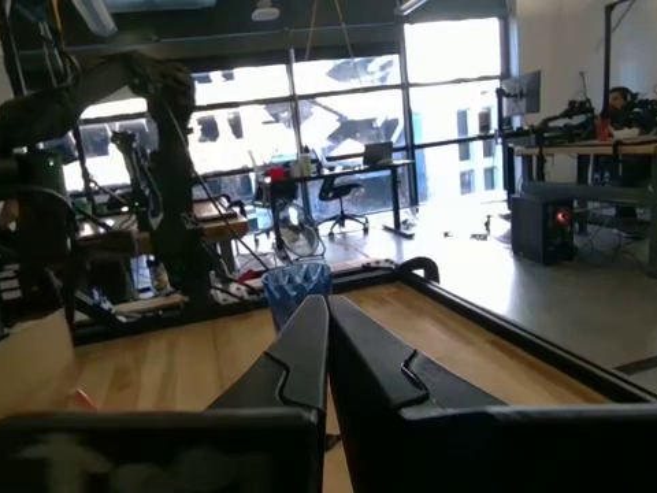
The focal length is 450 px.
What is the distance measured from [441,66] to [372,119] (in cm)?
97.5

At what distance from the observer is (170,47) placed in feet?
13.98

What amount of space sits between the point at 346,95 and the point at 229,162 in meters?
1.46

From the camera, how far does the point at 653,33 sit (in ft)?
13.13

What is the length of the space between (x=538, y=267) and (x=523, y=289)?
0.49 meters

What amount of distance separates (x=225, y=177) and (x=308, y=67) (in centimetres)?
145.3

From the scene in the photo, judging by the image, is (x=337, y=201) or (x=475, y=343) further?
(x=337, y=201)

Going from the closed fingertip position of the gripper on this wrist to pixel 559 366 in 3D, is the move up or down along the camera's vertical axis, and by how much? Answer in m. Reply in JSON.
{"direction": "down", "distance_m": 0.110}

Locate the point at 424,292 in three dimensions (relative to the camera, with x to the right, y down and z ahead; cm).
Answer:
(15.9, 7.6, 76.3)

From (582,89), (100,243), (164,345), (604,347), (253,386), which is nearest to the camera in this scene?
(253,386)

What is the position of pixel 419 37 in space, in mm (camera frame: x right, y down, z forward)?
(978, -2268, 4904)

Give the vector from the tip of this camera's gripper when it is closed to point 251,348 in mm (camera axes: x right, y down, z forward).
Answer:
(-112, 126, 514)

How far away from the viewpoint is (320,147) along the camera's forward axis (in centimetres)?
483.1

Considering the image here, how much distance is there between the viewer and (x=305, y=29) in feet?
15.04

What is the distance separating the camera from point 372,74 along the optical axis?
485.9 centimetres

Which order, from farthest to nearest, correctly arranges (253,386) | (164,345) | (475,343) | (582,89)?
(582,89), (164,345), (475,343), (253,386)

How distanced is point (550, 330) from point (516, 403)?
2.26 meters

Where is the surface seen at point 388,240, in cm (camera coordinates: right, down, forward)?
(60.1, -6.6, 467.9)

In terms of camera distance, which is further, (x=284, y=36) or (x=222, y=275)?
(x=284, y=36)

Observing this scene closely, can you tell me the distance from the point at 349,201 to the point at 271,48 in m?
1.80

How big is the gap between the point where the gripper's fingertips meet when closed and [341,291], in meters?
0.71

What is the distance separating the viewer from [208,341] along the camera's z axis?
659mm

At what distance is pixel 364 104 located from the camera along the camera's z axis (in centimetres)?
488.1

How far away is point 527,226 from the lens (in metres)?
3.58

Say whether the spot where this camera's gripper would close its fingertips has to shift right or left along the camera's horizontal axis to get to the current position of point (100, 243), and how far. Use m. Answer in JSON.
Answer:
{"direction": "left", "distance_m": 0.275}

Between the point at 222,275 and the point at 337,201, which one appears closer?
the point at 222,275

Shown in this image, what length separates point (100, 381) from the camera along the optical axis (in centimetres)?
56.2
